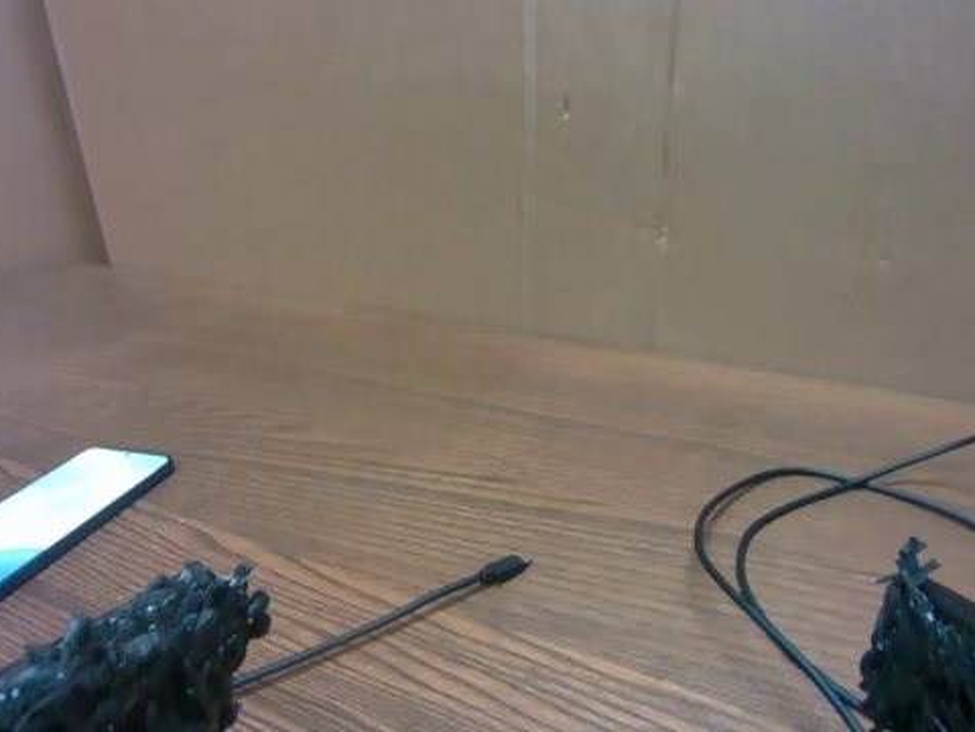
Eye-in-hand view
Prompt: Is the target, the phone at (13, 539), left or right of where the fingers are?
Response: left

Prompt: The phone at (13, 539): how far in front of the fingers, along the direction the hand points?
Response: 0.233 meters

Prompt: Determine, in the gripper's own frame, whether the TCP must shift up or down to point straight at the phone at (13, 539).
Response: down

